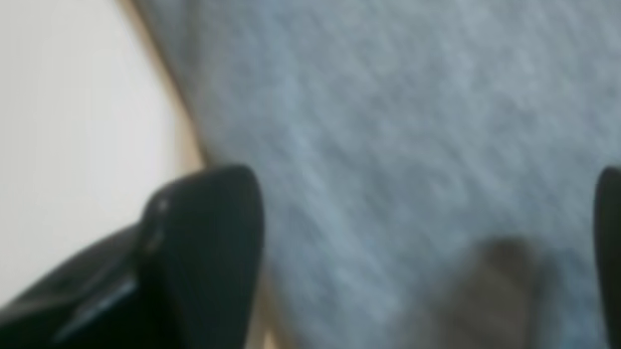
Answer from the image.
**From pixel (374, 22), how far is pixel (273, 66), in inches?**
approximately 1.2 inches

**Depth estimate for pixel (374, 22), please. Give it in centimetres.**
approximately 15.9 centimetres

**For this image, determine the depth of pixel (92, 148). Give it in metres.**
approximately 0.163 metres

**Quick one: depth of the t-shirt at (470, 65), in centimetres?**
approximately 15.9 centimetres

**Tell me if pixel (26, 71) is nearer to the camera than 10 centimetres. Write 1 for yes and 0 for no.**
0

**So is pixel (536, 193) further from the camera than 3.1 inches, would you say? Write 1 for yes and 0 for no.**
1

